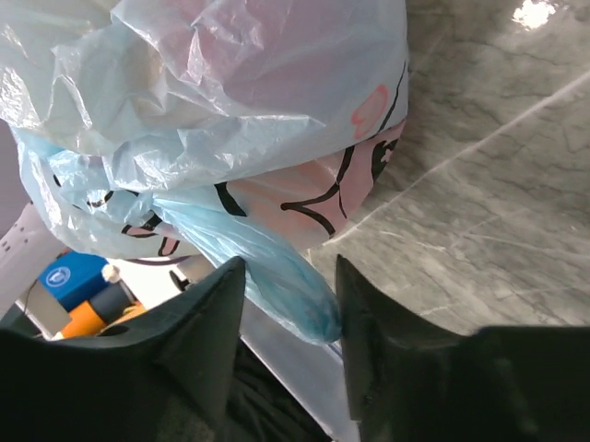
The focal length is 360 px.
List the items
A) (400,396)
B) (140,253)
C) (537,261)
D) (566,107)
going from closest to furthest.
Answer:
(400,396) → (566,107) → (537,261) → (140,253)

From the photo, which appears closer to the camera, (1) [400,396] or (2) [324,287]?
(1) [400,396]

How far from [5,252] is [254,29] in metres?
0.525

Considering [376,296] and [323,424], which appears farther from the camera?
[323,424]

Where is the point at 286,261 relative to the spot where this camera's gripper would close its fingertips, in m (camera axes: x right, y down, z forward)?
(-0.001, -0.003, -0.015)

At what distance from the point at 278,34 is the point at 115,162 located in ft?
0.270

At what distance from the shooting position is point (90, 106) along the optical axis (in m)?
0.108

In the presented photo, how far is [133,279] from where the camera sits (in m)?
2.556

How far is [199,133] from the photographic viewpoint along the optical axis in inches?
4.55

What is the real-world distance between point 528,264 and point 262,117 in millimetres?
141

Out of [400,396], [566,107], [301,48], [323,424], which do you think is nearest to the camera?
[400,396]

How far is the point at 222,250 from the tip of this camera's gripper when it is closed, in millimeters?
27

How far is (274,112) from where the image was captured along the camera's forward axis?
0.103 m

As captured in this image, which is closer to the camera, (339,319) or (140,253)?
(339,319)

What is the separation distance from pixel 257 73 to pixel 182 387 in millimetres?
77

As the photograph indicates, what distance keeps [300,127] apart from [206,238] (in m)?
0.067

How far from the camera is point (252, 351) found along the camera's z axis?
0.934 m

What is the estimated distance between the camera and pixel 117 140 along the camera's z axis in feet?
0.391

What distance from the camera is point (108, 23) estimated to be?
0.102m

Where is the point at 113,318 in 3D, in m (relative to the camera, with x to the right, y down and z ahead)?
(-1.338, 0.704, 2.557)

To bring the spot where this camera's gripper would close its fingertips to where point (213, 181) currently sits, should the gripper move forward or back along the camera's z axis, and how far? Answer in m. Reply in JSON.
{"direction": "back", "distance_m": 0.025}

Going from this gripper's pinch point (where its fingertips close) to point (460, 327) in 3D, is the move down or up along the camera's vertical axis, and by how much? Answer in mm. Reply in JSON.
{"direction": "down", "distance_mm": 51}

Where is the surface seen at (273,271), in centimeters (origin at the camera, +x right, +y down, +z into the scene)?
(-1.1, 1.9, 13.4)

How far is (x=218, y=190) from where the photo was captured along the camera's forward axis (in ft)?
0.468

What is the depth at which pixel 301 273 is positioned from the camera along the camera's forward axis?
0.133m

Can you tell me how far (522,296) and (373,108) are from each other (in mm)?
129

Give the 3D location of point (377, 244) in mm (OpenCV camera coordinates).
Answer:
(51, 17, 246)
